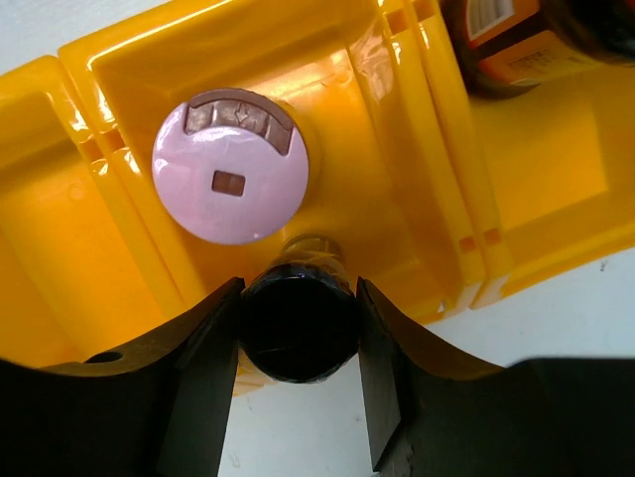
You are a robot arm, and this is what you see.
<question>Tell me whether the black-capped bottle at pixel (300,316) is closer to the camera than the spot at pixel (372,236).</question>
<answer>Yes.</answer>
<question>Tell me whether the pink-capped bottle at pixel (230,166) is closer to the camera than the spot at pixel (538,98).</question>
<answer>Yes.</answer>
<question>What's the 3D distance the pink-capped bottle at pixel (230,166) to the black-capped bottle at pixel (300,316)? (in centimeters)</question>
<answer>5.0</answer>
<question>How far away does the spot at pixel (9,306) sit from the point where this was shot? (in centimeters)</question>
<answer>20.8</answer>
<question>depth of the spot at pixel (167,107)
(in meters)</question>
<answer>0.184</answer>
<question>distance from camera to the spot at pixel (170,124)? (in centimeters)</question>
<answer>11.0</answer>
